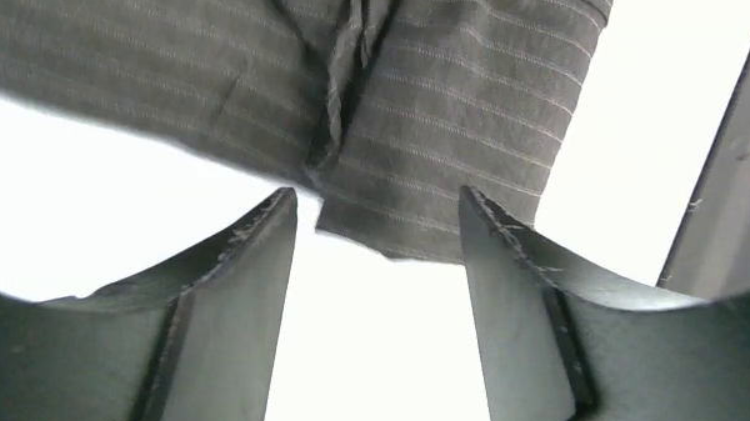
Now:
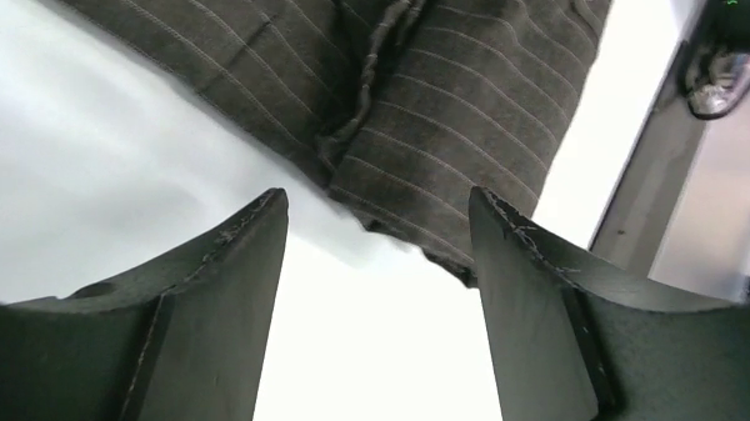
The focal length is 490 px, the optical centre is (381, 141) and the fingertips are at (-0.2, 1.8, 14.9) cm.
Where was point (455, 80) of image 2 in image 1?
[415, 99]
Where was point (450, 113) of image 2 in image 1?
[414, 132]
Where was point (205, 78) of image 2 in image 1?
[195, 140]
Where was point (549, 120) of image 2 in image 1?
[533, 115]
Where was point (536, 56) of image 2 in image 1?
[509, 51]
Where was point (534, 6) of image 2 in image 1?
[495, 0]
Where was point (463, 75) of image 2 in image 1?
[422, 93]
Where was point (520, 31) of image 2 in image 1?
[484, 30]
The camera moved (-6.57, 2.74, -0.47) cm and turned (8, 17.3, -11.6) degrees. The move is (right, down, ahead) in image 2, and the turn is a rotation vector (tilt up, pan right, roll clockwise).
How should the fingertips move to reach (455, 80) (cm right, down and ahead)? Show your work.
In image 1: (415, 99)
Lens distortion: small
Corrected for the turn = (415, 99) rotated by (-8, -17.3, 11.6) degrees = (267, 160)
Parallax in x = 267 - 455 = -188 px
Pixels from centre = 267 - 381 = -114 px
Depth = (focal length * move right - pixels from centre * move ahead) / parallax = (490 * (-6.57) - (-114) * (-0.47)) / (-188) = (-3219.3 - 53.58) / (-188) = -3272.88 / (-188) = 17.4 cm
Right of the camera = (x - centre x) * depth / focal length = (455 - 381) * 17.4 / 490 = 2.6 cm
Down from the camera = (y - centre y) * depth / focal length = (80 - 141) * 17.4 / 490 = -2.2 cm
Offset = (right, down, depth) - fingertips = (2.6, -2.2, 17.4) - (-0.2, 1.8, 14.9) = (2.8, -4.0, 2.5) cm
Would the fingertips close on that exact spot? no
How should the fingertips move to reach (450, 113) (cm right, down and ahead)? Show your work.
In image 1: (414, 132)
Lens distortion: small
Corrected for the turn = (414, 132) rotated by (-8, -17.3, 11.6) degrees = (258, 193)
Parallax in x = 258 - 450 = -192 px
Pixels from centre = 258 - 381 = -123 px
Depth = (focal length * move right - pixels from centre * move ahead) / parallax = (490 * (-6.57) - (-123) * (-0.47)) / (-192) = (-3219.3 - 57.81) / (-192) = -3277.11 / (-192) = 17.1 cm
Right of the camera = (x - centre x) * depth / focal length = (450 - 381) * 17.1 / 490 = 2.4 cm
Down from the camera = (y - centre y) * depth / focal length = (113 - 141) * 17.1 / 490 = -1.0 cm
Offset = (right, down, depth) - fingertips = (2.4, -1.0, 17.1) - (-0.2, 1.8, 14.9) = (2.6, -2.8, 2.2) cm
Would the fingertips close on that exact spot? no
